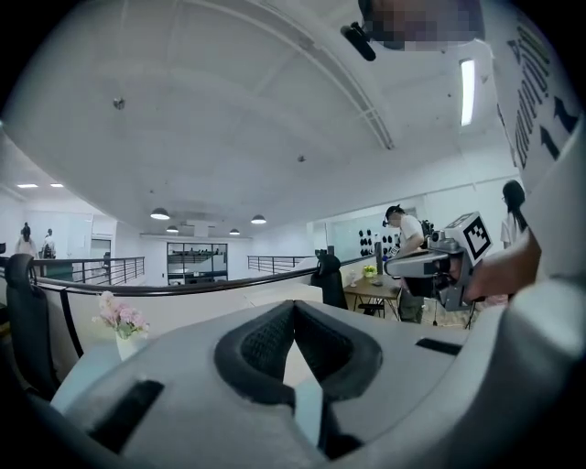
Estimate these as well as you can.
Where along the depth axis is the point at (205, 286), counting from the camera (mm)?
about 671 millimetres
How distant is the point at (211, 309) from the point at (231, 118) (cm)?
about 296.1 centimetres
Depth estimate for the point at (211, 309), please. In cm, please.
about 63.5 centimetres
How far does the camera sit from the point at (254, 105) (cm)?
about 183.1 centimetres
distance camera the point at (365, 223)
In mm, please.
about 4587 millimetres
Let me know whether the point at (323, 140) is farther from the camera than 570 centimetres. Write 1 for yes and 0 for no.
0
